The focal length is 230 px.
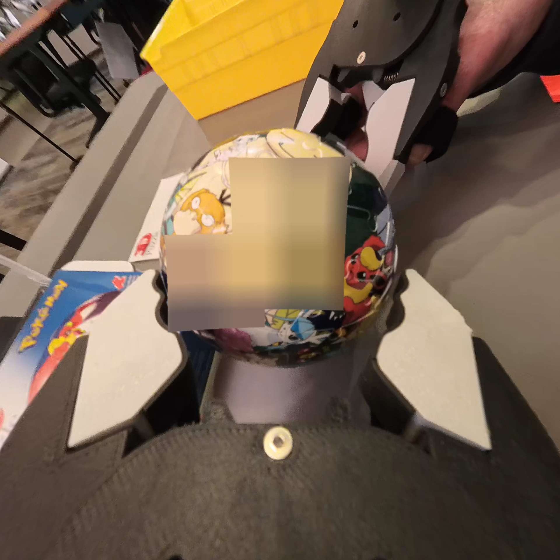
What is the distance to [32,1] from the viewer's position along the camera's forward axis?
191.1cm

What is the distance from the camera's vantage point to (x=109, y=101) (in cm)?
308.4

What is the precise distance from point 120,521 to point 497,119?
330 millimetres

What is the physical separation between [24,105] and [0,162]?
154.3cm

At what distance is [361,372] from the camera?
0.533 feet

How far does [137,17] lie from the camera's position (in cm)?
224.7

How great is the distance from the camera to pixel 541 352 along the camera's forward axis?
13.5 centimetres

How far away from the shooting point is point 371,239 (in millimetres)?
97

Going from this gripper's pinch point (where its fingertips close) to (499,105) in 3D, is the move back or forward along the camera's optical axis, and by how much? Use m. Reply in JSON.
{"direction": "forward", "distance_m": 0.069}

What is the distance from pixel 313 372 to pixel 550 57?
0.271 metres

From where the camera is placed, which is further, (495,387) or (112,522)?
(495,387)

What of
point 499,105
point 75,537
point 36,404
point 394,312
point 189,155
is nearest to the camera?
point 75,537

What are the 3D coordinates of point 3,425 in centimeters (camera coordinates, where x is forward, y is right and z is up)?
(18.7, -22.0, -11.6)

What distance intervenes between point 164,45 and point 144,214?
0.731 feet

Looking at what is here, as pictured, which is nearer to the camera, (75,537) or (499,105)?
(75,537)

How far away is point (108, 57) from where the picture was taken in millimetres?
2531

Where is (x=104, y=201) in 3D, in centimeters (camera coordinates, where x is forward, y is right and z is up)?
(40.9, -30.5, 13.6)

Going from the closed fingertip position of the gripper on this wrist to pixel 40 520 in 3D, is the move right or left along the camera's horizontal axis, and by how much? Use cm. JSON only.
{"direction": "left", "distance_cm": 4.3}

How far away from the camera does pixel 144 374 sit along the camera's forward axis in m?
0.067

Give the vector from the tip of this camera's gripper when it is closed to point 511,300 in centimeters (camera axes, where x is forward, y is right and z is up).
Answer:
(0.7, 14.7, -2.3)

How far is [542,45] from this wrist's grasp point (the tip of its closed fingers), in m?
0.217

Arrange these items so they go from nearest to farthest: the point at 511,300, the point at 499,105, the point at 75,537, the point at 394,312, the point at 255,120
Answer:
the point at 75,537 → the point at 394,312 → the point at 511,300 → the point at 499,105 → the point at 255,120

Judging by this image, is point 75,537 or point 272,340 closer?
point 75,537

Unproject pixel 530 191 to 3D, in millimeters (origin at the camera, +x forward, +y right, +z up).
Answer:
(173, 184, 65)

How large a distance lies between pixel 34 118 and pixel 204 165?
19.532 ft

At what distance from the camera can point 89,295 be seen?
0.221 metres

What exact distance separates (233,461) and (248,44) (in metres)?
0.435
